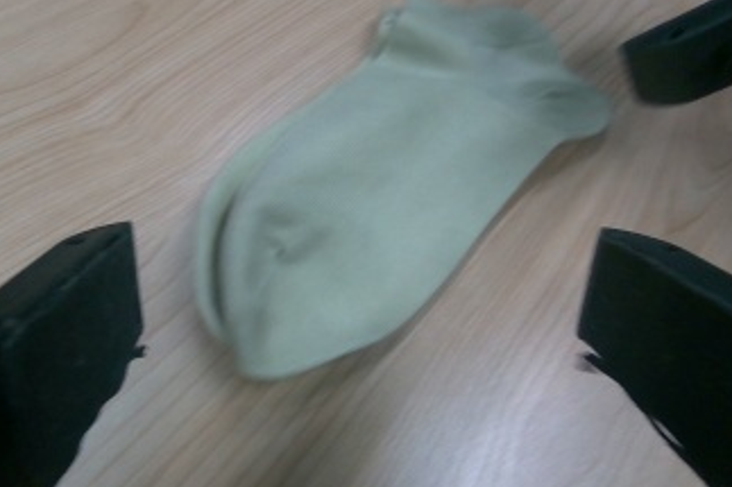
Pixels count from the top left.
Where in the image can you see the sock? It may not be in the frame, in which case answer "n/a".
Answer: (377,198)
